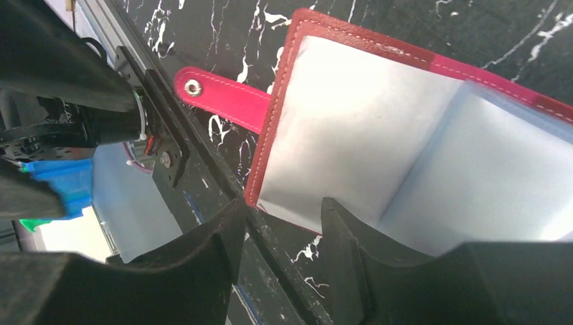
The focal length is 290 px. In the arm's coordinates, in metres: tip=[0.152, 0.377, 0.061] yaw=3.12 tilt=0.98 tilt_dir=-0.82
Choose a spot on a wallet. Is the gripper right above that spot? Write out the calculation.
Wallet: pixel (401, 133)
Spot straight below the gripper: (284, 202)
Error right in the picture ≈ 0.045 m
Error up in the picture ≈ 0.037 m
Picture right, in the arm's axes = (cos(yaw), sin(yaw)) = (cos(3.12), sin(3.12)) = (-1.000, 0.022)
Picture up, in the arm's axes = (-sin(yaw), cos(yaw)) = (-0.022, -1.000)
Move = error right * picture right + error up * picture up = 0.045 * (-1.000, 0.022) + 0.037 * (-0.022, -1.000) = (-0.046, -0.036) m
New position = tip + move = (0.152, 0.377) + (-0.046, -0.036) = (0.106, 0.341) m
Distance to move = sqrt((-0.046)^2 + (-0.036)^2) = 0.058 m
Lined up (within 0.02 m)? 0.058 >= 0.02, so no
